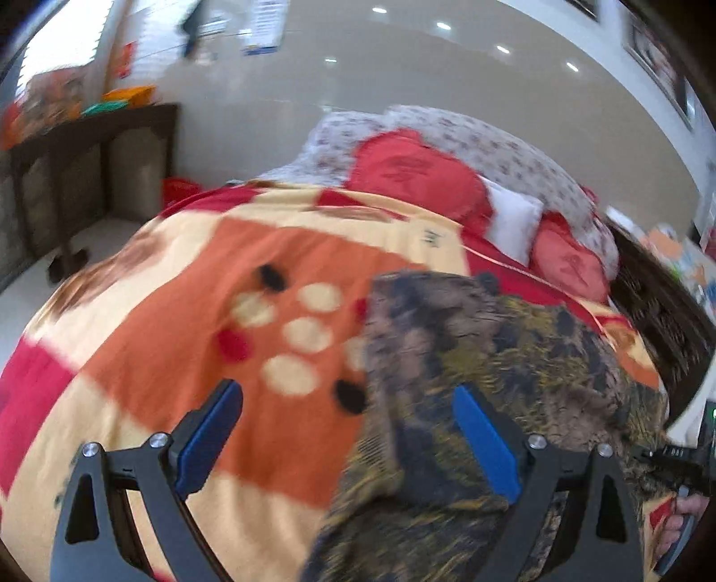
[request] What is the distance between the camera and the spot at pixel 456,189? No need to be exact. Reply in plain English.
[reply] The range from the camera to the spot at pixel 456,189 is 61 cm.
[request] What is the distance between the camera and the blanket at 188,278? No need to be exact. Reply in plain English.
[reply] The range from the camera to the blanket at 188,278 is 23 cm.
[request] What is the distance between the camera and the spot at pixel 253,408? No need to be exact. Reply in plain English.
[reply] The range from the camera to the spot at pixel 253,408 is 17 cm.
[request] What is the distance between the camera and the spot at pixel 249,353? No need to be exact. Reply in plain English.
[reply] The range from the camera to the spot at pixel 249,353 is 19 cm.
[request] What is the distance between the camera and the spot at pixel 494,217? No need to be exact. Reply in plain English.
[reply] The range from the camera to the spot at pixel 494,217 is 66 cm.
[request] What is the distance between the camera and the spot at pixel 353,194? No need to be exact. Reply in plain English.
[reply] The range from the camera to the spot at pixel 353,194 is 45 cm.
